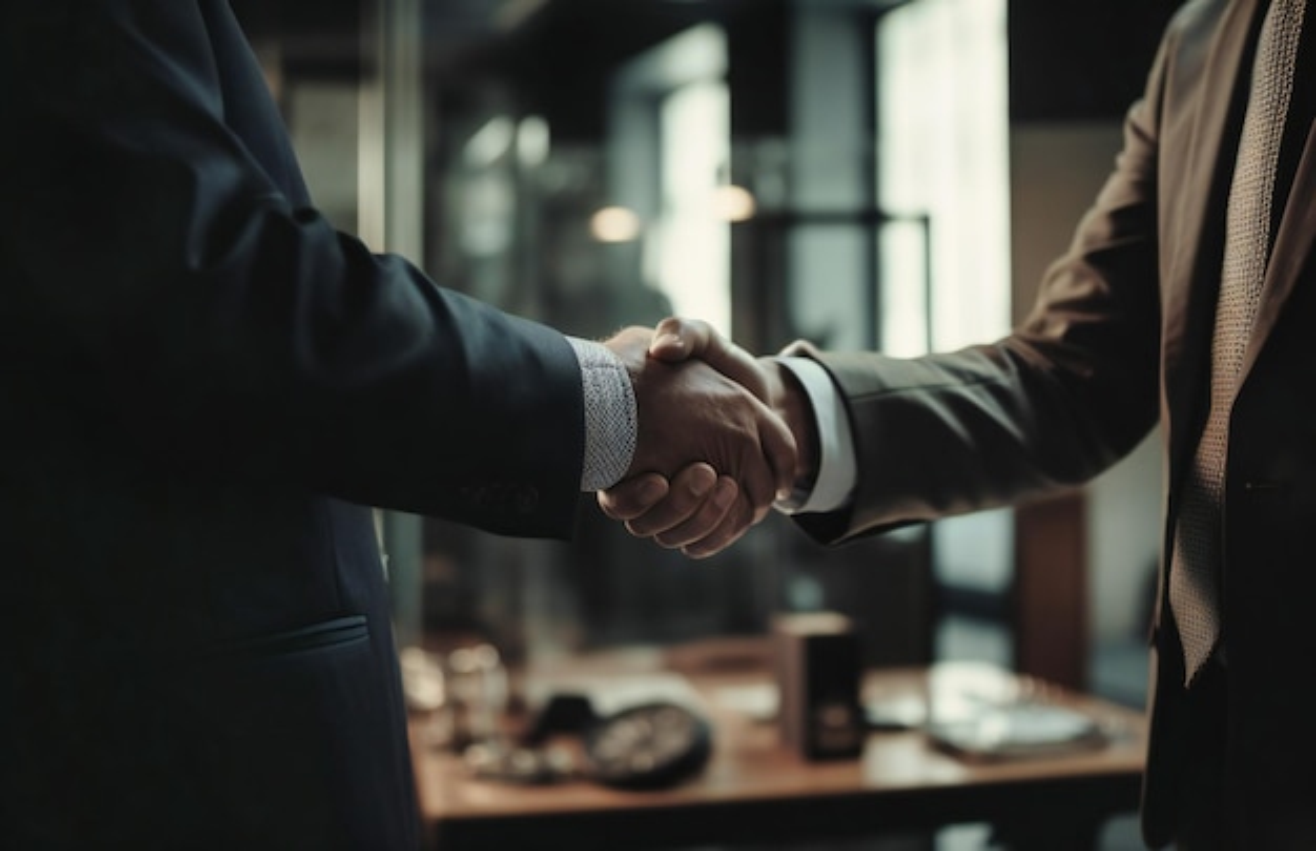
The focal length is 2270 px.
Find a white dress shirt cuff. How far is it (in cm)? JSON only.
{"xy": [827, 442], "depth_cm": 150.7}
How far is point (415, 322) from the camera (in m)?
1.239
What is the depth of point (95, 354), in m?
1.178
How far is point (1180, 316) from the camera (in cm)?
137.8
